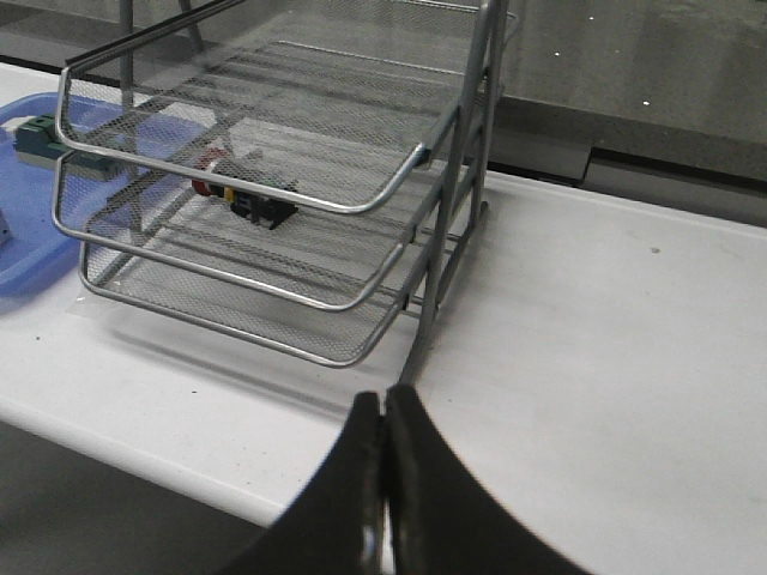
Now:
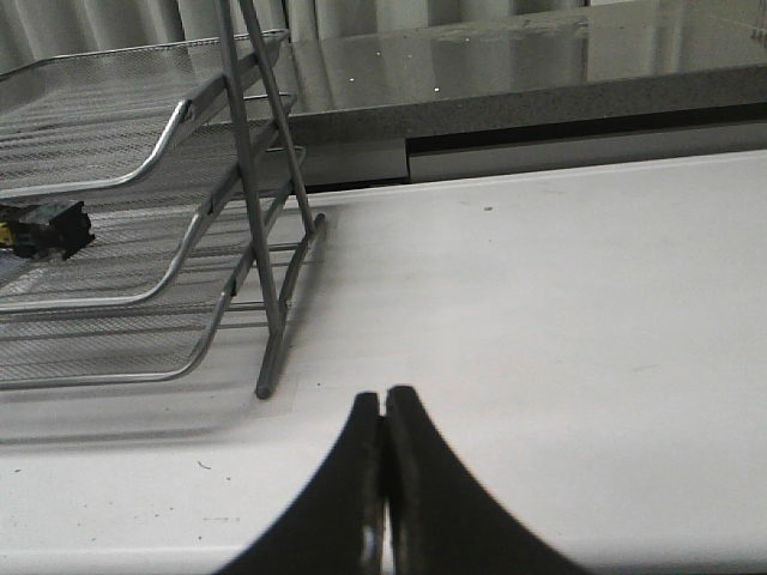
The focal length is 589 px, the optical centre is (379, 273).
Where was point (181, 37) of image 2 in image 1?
out of view
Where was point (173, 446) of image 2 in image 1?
[319, 415]
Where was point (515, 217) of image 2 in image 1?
[681, 271]
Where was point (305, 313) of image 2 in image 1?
[450, 314]
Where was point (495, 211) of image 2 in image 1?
[662, 256]
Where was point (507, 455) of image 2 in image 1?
[605, 545]
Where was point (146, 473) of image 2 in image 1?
[295, 434]
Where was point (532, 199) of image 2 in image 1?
[705, 254]
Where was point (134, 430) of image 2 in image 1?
[289, 386]
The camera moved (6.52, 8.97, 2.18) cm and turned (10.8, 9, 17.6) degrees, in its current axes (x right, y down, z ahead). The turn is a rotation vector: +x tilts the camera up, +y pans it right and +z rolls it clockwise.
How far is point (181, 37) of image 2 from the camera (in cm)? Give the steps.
Same point in image 1: out of view, so can't triangulate
Estimated depth ≈ 129.8 cm
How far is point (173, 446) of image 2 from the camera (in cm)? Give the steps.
Same point in image 1: (319, 415)
Lens distortion: small
With the camera's turn undone = (319, 415) rotated by (-10.8, -9, -17.6) degrees = (286, 571)
Disparity in y = 571 − 446 = 125 px
Pixels from centre = 571 − 273 = 298 px
Depth = (focal length × move down − pixels from centre × move ahead) ÷ disparity = (589 × 8.97 − 298 × 2.18) ÷ 125 = (5283.33 − 649.64) ÷ 125 = 4633.69 ÷ 125 = 37.1 cm
